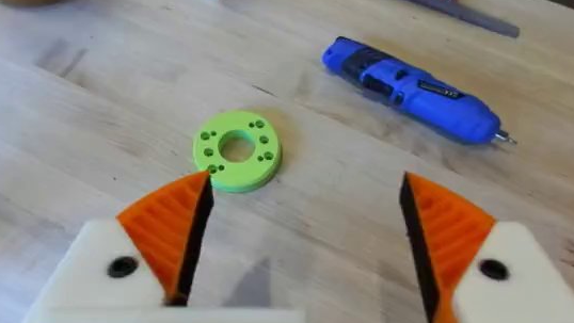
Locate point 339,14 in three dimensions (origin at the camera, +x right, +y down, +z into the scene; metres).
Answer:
(0.069, -0.191, 0.505)

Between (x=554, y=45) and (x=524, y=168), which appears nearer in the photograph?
(x=524, y=168)

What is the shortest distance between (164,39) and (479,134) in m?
0.376

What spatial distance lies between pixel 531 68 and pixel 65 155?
0.549m

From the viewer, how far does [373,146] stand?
42.5 centimetres

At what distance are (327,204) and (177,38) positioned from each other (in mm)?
273

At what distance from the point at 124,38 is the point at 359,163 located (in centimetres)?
31.8

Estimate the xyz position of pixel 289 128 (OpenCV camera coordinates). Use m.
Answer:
(0.003, -0.037, 0.431)

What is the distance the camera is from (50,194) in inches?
15.45

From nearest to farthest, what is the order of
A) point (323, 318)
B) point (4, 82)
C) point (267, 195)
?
point (323, 318)
point (267, 195)
point (4, 82)

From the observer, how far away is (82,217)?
383mm

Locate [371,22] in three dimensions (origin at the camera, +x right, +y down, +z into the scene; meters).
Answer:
(0.109, -0.179, 0.500)

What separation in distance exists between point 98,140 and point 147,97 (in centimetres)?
7.0

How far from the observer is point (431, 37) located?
0.493 meters

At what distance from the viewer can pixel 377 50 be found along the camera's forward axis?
437 millimetres

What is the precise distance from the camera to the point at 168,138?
1.385ft

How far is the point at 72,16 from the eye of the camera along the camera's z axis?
490 millimetres

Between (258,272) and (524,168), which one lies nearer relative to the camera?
(258,272)

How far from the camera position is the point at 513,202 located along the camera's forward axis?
1.319 feet

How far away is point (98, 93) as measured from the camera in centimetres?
44.3

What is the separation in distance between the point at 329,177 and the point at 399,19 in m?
0.246

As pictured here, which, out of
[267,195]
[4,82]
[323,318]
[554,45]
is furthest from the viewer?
[554,45]
